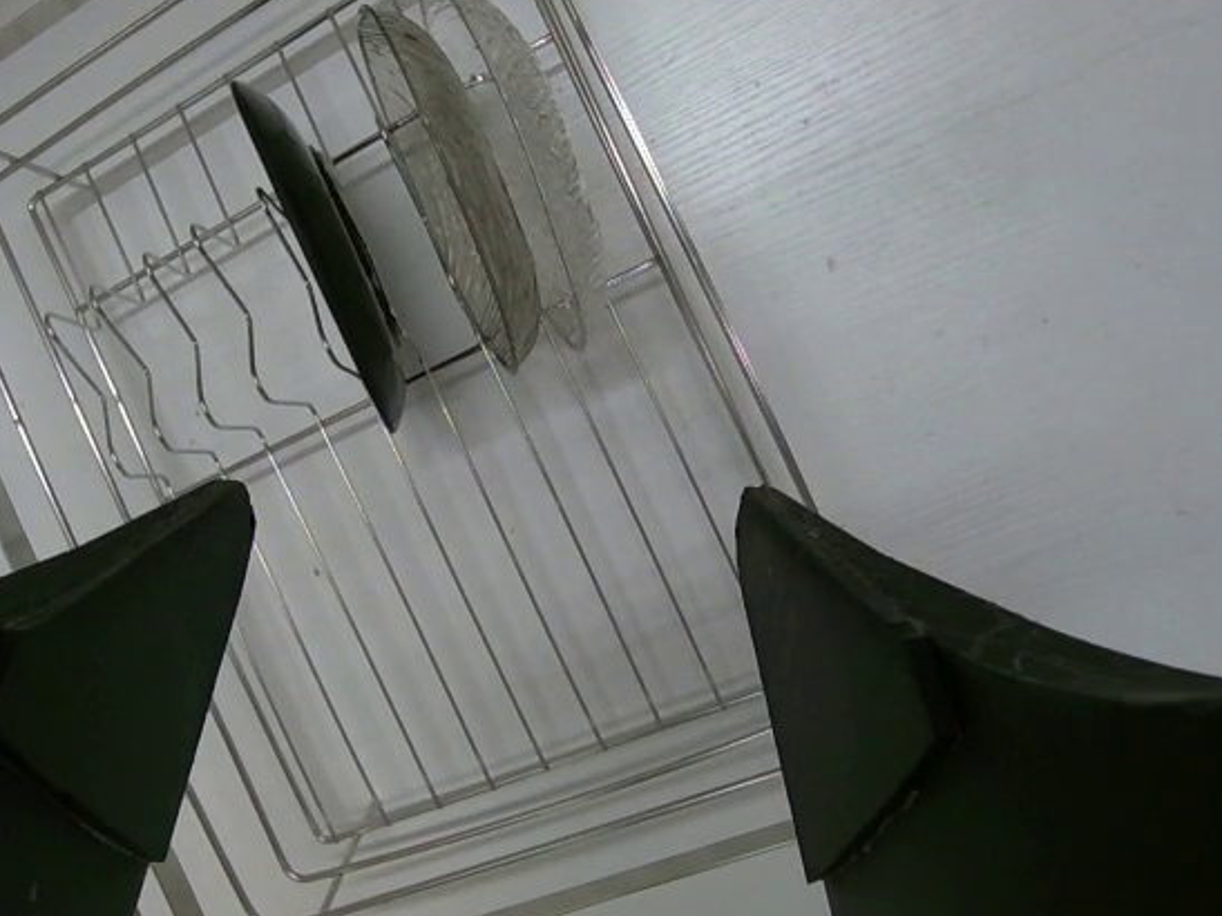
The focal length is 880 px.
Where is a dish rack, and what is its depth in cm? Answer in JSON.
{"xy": [488, 649], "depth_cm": 43.5}
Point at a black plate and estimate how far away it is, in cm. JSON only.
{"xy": [336, 251], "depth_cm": 29.7}
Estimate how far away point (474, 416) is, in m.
0.428
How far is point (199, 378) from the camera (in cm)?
46.0
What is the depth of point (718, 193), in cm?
39.3
